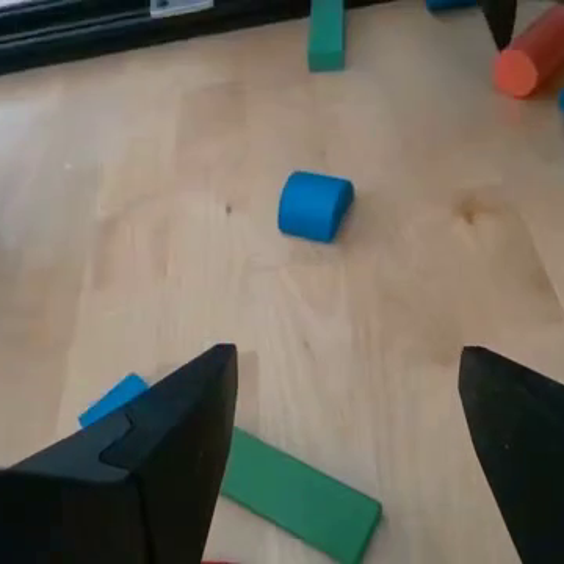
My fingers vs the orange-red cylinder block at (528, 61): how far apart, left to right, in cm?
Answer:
Close to 11.8 cm to the right.
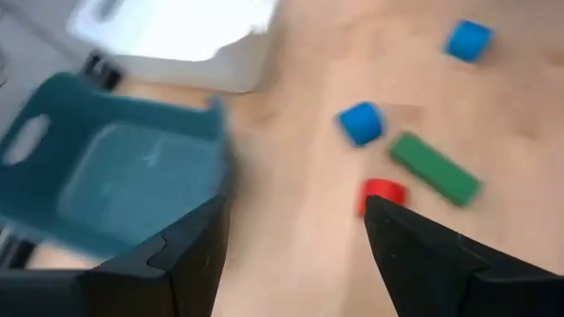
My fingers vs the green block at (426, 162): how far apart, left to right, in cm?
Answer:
Close to 11.9 cm to the right.
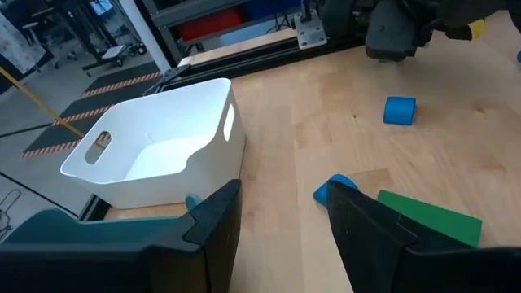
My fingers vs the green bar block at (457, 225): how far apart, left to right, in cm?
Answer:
Close to 13.7 cm to the right.
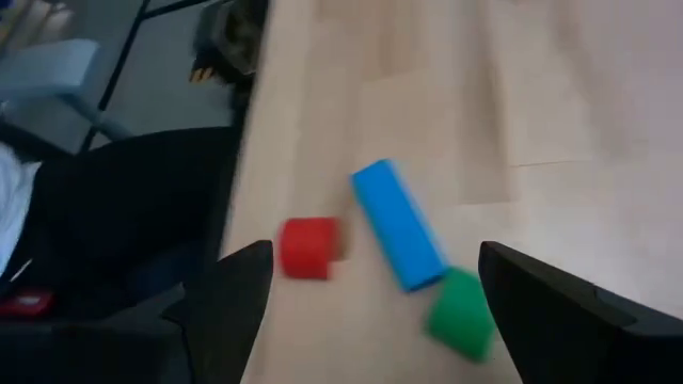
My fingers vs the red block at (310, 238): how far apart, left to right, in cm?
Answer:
Close to 2.9 cm to the left.
